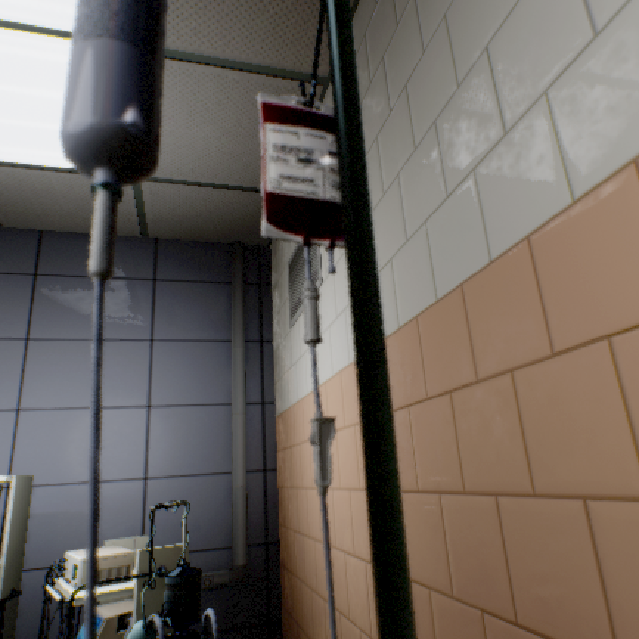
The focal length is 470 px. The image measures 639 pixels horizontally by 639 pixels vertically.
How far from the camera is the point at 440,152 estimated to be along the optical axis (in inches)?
51.5

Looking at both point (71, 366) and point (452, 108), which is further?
point (71, 366)

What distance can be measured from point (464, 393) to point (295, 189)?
0.88 m

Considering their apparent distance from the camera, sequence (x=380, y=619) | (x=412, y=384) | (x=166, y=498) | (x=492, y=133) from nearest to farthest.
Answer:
(x=380, y=619) < (x=492, y=133) < (x=412, y=384) < (x=166, y=498)

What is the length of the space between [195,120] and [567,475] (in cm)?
248

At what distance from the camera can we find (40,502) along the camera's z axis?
3.02 m

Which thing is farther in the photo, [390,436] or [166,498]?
[166,498]

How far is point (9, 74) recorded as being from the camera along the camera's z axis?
7.36 feet

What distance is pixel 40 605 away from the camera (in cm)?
285

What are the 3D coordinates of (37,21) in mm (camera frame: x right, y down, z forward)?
(-1177, -1245, 1999)

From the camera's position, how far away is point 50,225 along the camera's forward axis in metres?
3.51

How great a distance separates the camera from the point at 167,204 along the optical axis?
11.0 ft

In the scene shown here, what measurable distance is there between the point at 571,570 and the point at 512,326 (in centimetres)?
46

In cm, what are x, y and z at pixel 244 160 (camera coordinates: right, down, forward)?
(-46, -98, 293)

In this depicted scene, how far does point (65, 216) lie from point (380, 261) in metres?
2.71

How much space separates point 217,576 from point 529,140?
3158 millimetres

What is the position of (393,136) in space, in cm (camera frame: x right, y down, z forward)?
(25, -63, 162)

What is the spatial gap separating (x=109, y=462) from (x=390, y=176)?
270cm

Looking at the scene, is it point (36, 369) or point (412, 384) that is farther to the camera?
point (36, 369)

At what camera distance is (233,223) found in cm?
364

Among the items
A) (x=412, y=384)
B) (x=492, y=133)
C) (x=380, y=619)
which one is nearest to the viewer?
(x=380, y=619)

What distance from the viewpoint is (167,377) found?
346 cm

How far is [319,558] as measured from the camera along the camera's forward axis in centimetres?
234
